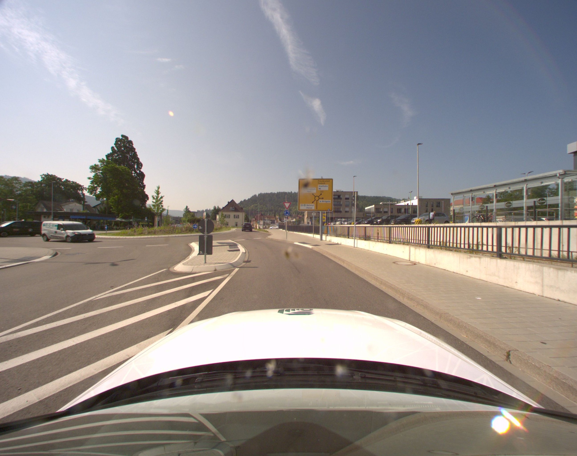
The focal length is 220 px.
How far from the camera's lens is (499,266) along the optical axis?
5.02 meters

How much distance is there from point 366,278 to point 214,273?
4.70 m

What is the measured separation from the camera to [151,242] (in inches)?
755

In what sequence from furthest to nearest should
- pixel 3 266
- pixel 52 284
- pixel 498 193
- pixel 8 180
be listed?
1. pixel 8 180
2. pixel 498 193
3. pixel 3 266
4. pixel 52 284

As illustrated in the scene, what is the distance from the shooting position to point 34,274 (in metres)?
7.33

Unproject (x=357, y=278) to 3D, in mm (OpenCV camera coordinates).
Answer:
(1816, 1426, 6031)

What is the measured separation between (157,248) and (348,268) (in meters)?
13.6

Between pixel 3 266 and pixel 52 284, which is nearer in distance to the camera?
pixel 52 284

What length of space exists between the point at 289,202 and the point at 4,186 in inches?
4781

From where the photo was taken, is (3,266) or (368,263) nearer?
(368,263)

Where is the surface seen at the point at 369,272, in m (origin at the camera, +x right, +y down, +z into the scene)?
(2.24, 1.31, 6.29)

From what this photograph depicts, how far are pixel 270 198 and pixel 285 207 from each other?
1.80m

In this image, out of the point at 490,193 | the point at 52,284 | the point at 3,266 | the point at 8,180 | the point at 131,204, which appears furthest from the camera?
the point at 8,180

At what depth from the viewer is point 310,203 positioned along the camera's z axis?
19.4 metres

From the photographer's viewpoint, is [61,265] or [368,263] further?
[61,265]

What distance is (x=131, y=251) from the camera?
44.8ft

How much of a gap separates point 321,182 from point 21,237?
32972 mm

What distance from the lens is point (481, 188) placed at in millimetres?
15930

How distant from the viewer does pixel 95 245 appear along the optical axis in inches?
644

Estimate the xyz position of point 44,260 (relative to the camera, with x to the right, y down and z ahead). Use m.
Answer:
(-11.62, 1.57, 10.10)

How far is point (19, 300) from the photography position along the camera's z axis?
15.0 ft

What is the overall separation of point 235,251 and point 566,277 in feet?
35.7

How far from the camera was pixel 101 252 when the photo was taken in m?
12.8
